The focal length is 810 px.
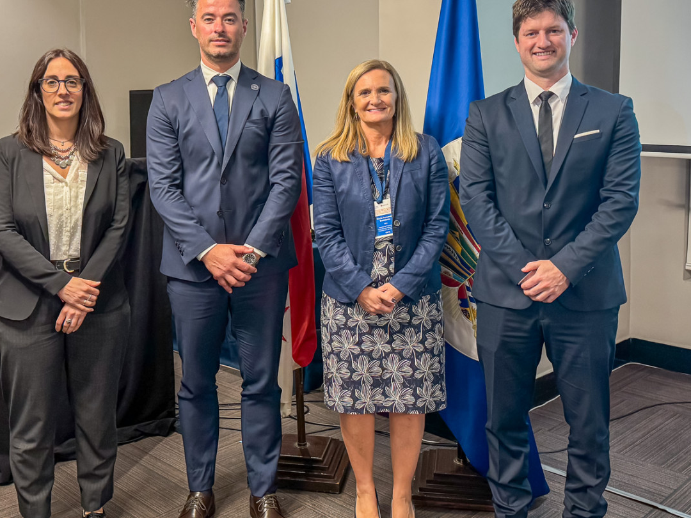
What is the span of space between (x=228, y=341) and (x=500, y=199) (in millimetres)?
2349

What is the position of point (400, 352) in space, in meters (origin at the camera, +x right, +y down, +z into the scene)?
(0.18, 0.31, 2.69)

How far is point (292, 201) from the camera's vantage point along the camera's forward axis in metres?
2.71

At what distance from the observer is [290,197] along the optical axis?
8.86 feet

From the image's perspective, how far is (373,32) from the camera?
5746 mm

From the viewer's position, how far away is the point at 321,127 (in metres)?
6.26

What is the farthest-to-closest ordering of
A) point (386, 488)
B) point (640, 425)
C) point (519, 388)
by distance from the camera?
point (640, 425)
point (386, 488)
point (519, 388)

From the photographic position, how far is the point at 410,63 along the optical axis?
3.56 m

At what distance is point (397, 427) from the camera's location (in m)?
2.78

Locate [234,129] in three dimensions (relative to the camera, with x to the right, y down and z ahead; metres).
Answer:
(-0.37, -0.43, 2.65)

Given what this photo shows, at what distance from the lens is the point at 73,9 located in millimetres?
5693

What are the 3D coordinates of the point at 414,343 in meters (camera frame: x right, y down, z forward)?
(0.23, 0.28, 2.69)

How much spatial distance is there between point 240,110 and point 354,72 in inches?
16.1

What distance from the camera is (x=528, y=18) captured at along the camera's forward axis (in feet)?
8.08

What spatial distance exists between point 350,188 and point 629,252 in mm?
2407

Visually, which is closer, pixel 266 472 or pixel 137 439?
pixel 266 472

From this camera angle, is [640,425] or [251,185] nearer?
[251,185]

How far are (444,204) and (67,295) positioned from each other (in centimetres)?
127

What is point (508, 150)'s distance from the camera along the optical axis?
2526 mm

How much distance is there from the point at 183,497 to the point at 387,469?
833 mm

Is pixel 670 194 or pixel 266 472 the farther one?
pixel 670 194

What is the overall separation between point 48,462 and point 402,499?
1200mm

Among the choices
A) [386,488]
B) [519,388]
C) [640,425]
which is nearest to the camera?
[519,388]
